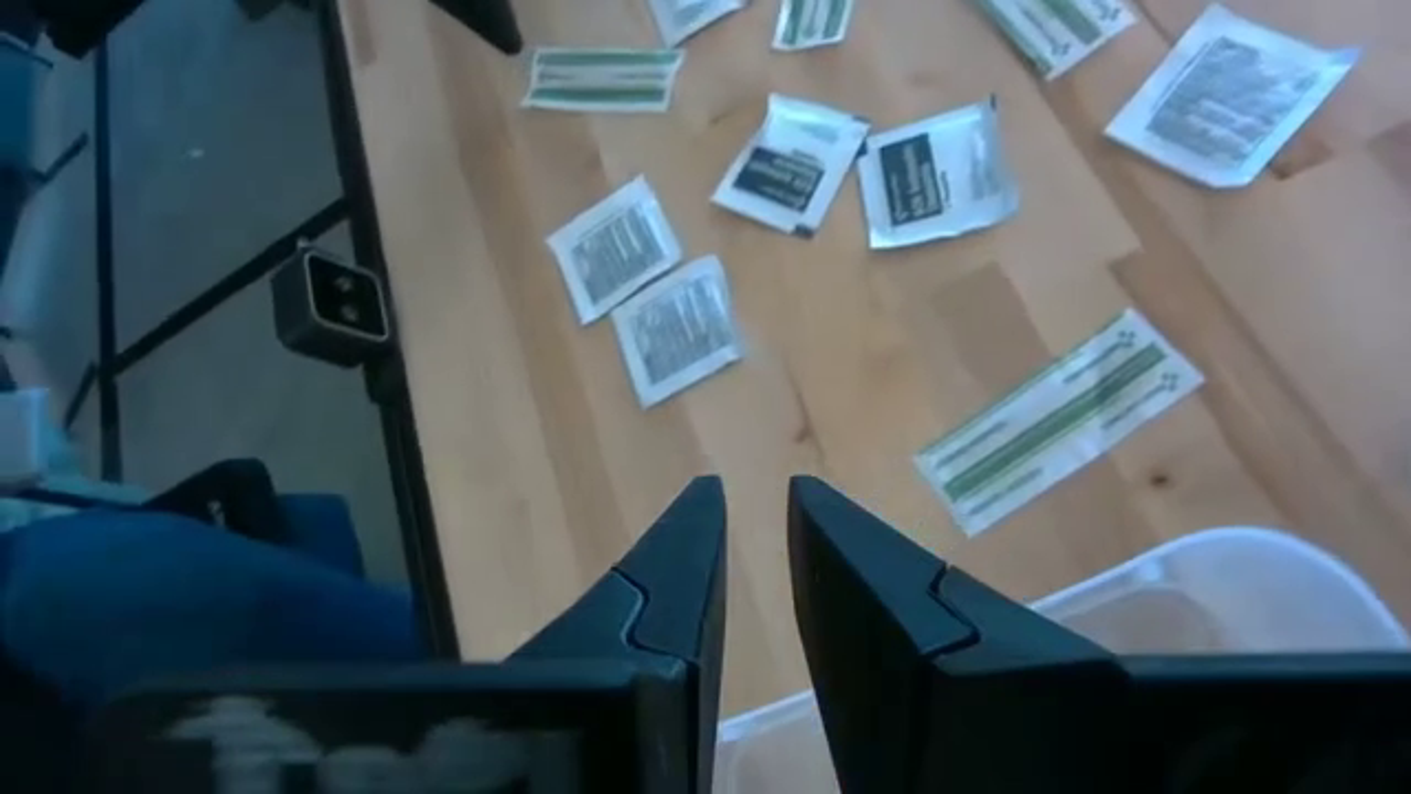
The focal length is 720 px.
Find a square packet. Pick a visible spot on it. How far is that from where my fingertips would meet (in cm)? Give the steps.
Where the fingertips would meet: pixel (771, 513), depth ≈ 10.9 cm
Square packet: pixel (1242, 80), depth ≈ 24.4 cm
Forward = object depth - fingertip depth = 24.4 - 10.9 = 13.5 cm
Right of the fingertips ≈ 17.5 cm
Down from the fingertips ≈ -12.5 cm
Total distance = sqrt(forward^2 + right^2 + down^2) = sqrt(13.5^2 + 17.5^2 + (-12.5)^2) = 25.4 cm
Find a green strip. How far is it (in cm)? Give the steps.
Location: (1054, 426)
Edges: (951, 496), (1163, 352)
Size in the image = sqrt((1163 - 951)^2 + (496 - 352)^2) = 256 px
True size ≈ 8.3 cm
Depth = focal length * true size / size in the image = 720 * 8.3 / 256 = 23.3 cm
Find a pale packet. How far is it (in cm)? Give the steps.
Location: (933, 168)
Edges: (862, 195), (1005, 159)
Size in the image = sqrt((1005 - 862)^2 + (195 - 159)^2) = 147 px
True size ≈ 5.5 cm
Depth = focal length * true size / size in the image = 720 * 5.5 / 147 = 26.9 cm
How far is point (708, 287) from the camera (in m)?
0.31
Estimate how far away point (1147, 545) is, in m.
0.23
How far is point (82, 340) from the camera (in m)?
2.02
